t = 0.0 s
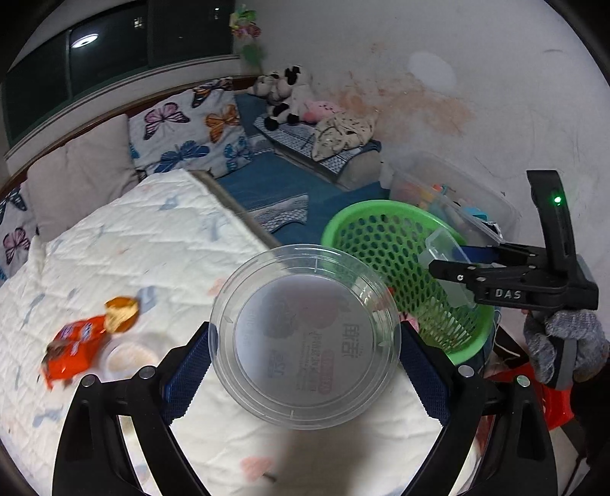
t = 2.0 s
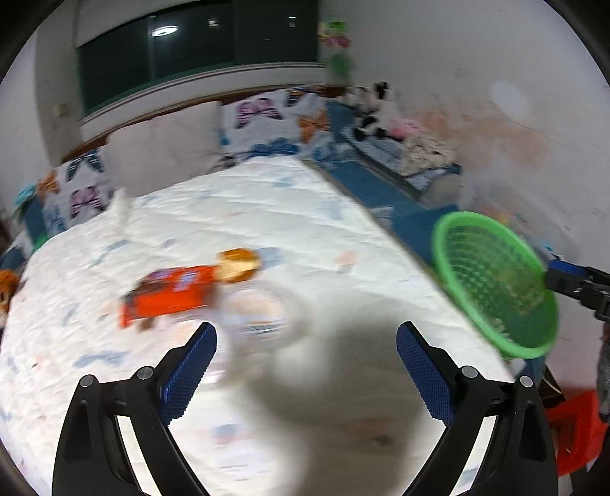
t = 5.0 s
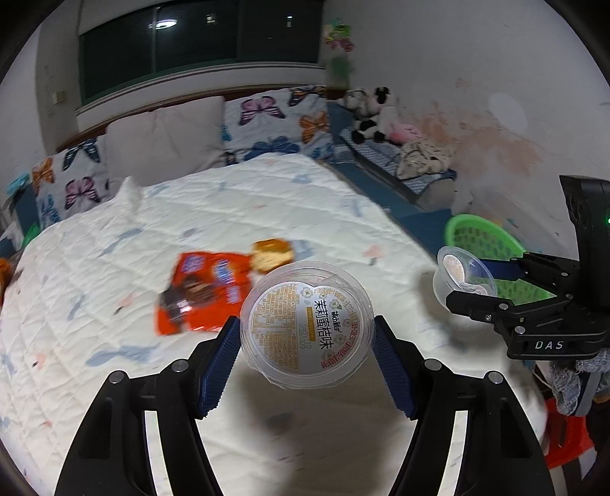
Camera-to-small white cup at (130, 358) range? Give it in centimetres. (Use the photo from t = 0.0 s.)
15.5 centimeters.
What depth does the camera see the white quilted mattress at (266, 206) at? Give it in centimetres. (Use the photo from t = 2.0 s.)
35.5 centimeters.
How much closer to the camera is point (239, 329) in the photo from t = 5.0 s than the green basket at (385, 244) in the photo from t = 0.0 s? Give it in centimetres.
30.3 centimeters.
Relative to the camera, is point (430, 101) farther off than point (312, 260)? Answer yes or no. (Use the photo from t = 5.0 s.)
Yes.
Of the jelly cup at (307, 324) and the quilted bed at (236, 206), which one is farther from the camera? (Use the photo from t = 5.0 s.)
The quilted bed.
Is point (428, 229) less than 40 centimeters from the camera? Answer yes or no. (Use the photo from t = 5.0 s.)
No.
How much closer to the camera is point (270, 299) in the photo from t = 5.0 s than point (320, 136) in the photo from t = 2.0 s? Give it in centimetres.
93.8 centimeters.
